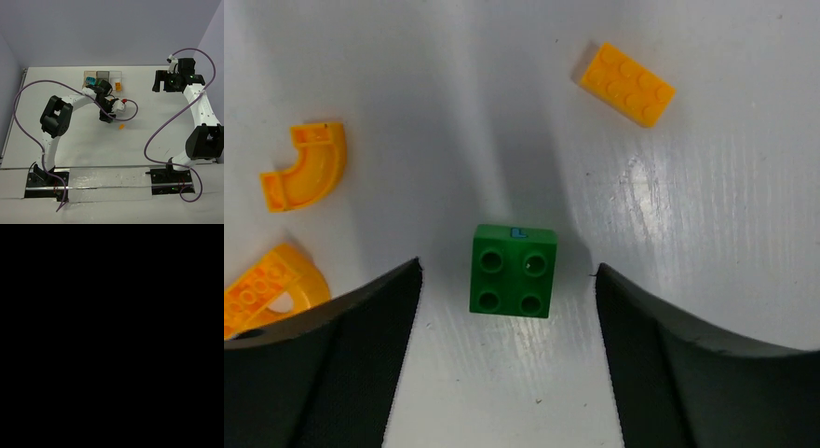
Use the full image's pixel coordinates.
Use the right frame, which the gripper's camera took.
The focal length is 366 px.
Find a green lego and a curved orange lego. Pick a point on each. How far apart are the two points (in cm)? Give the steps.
Green lego: at (513, 273), depth ≈ 13.8 cm
Curved orange lego: at (305, 168), depth ≈ 14.2 cm
Difference across the image ≈ 9.1 cm
Depth difference = 14.2 - 13.8 = 0.4 cm
Total distance = sqrt(difference across the image^2 + depth difference^2) = sqrt(9.1^2 + 0.4^2) = 9.1 cm
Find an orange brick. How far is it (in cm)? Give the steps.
Pixel: (626, 84)
Edges: (591, 62), (664, 111)
Apparent size = sqrt((664 - 591)^2 + (111 - 62)^2) = 88 px
Actual size ≈ 3.2 cm
Distance from the camera = focal length * actual size / apparent size = 366 * 3.2 / 88 = 13.3 cm
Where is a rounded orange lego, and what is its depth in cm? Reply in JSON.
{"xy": [266, 287], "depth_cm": 15.2}
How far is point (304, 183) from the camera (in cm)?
14.3
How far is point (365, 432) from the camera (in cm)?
9.9
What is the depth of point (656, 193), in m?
0.150
